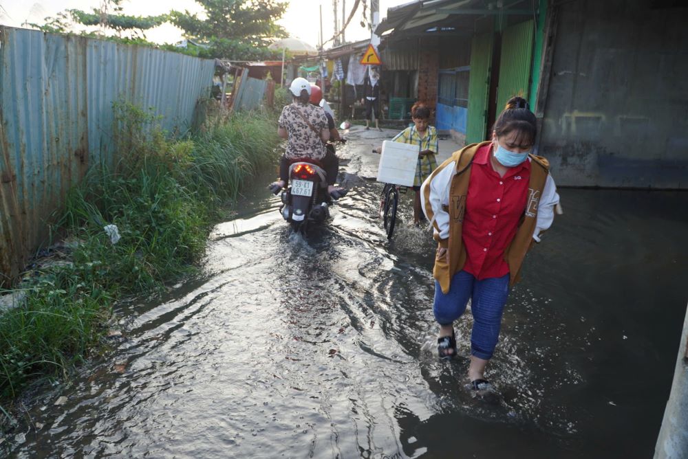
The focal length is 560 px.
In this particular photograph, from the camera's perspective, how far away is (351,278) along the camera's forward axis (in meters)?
5.46

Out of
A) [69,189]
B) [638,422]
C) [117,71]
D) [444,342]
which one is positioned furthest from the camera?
[117,71]

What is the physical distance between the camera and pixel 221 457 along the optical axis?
287 centimetres

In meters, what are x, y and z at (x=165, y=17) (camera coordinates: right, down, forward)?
(-9.05, -10.76, 28.36)

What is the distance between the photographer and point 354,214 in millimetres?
8031

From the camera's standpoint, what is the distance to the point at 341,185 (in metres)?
10.1

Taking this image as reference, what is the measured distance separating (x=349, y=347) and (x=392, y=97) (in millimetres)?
19101

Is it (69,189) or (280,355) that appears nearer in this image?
(280,355)

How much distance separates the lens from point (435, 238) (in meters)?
3.40

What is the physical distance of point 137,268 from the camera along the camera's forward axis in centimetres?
491

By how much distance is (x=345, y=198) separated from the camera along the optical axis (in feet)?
30.1

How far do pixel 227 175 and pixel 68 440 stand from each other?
18.9 ft

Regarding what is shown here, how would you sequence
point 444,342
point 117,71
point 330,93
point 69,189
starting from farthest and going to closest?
point 330,93
point 117,71
point 69,189
point 444,342

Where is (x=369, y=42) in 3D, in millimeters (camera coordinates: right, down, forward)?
(909, -6763, 20250)

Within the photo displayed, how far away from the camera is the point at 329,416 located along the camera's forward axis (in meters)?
3.22

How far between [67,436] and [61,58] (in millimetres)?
3813

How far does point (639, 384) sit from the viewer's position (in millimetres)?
3602

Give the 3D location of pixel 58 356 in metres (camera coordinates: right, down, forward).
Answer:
(-1.85, 0.82, 3.62)

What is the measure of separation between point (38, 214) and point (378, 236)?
3.69 meters

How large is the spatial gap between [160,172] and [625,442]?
5.31m

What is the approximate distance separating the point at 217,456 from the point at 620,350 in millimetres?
2902

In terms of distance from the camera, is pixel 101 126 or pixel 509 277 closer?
pixel 509 277

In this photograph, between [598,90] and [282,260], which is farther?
[598,90]
